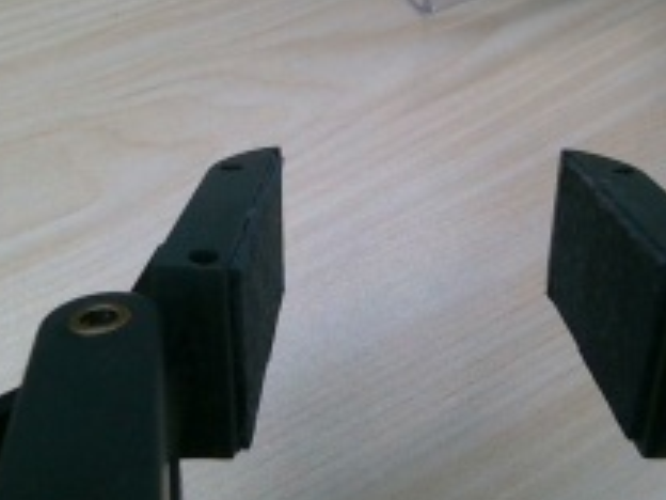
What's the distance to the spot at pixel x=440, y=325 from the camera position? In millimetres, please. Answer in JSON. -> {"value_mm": 158}
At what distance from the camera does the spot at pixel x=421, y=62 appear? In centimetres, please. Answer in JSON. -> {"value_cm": 19.9}
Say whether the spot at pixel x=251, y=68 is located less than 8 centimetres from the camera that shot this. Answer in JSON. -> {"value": false}
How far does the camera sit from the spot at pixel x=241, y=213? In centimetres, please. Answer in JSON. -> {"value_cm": 9.2}
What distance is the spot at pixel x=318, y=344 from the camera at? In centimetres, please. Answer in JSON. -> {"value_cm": 15.7}
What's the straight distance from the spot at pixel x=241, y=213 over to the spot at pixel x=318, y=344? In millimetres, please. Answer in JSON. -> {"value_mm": 71}
